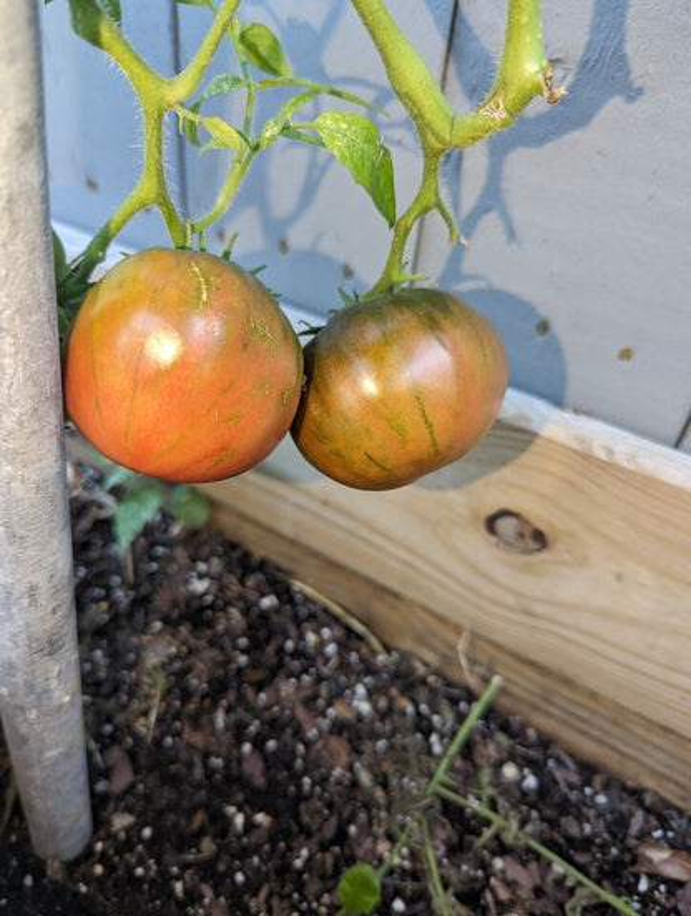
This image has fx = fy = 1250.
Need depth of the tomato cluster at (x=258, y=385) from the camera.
About 37.3 centimeters.

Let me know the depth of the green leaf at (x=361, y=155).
About 37.6 centimeters.

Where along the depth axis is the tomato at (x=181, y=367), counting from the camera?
About 36.3 centimeters.

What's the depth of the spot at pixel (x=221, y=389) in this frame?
About 36.8 centimeters.

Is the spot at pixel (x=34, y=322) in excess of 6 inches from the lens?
Yes.

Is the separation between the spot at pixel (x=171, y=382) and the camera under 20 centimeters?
No.

